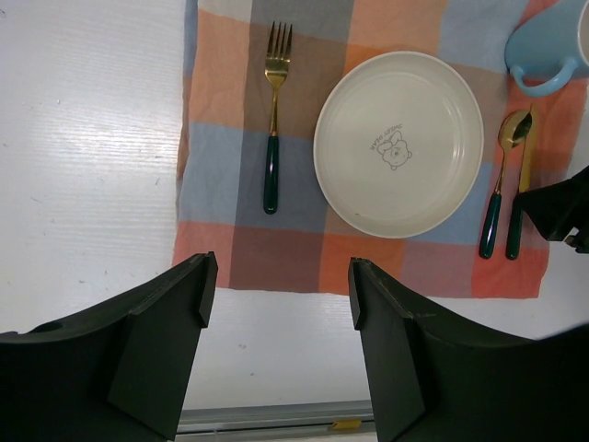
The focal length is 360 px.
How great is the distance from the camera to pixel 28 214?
0.353m

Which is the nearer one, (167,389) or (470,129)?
(167,389)

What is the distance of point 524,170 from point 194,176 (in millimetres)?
394

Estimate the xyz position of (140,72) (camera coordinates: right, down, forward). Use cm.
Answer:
(-14.9, -14.7, 34.6)

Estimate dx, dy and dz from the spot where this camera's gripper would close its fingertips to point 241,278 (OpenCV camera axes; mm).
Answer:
(-53, 44, 258)

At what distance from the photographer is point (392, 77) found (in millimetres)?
386

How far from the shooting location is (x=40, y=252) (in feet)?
1.191

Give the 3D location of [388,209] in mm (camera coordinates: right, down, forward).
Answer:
(110, -17, 422)

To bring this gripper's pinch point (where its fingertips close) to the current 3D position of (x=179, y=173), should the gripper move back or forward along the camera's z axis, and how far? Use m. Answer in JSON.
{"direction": "forward", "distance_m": 0.220}

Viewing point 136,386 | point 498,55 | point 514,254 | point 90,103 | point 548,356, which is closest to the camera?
point 548,356

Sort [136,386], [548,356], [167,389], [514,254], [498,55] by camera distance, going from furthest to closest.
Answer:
[514,254], [498,55], [167,389], [136,386], [548,356]

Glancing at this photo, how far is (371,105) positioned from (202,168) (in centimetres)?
19.2

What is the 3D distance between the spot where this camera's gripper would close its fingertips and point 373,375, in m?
0.056

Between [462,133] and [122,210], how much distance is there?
1.254 ft

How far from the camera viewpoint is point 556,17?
0.343 meters

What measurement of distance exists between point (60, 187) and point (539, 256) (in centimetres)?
57.7

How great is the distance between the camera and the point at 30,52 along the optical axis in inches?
12.83

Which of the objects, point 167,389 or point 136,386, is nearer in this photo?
point 136,386

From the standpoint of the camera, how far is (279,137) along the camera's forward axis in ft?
1.248

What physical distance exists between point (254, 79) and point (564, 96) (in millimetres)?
370

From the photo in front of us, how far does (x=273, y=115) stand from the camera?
37.3 centimetres

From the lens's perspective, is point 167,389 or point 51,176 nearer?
point 167,389

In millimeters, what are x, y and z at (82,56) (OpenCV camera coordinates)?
(-198, -157, 334)

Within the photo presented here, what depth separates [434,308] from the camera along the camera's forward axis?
9.1cm

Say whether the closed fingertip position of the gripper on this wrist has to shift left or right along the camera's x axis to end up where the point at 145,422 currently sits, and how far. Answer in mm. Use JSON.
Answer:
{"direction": "left", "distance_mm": 31}

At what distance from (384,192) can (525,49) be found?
210 mm

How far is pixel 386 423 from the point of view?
0.099 meters
